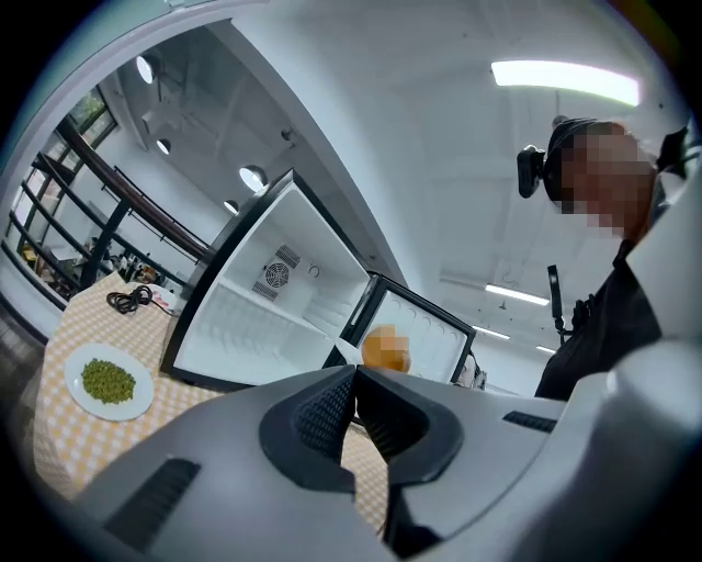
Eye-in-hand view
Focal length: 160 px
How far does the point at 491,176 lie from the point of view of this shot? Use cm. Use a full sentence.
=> The depth of the point at 491,176 is 168.1 centimeters.
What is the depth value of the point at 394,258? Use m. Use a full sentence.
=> The z-distance from the camera to the point at 394,258 is 2.170 meters.
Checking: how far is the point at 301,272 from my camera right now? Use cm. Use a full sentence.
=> The estimated depth of the point at 301,272 from the camera is 59.0 centimeters.
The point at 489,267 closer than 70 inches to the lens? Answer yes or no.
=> no
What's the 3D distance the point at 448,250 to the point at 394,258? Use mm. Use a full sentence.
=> The vector from the point at 448,250 to the point at 394,258 has a length of 1974 millimeters.
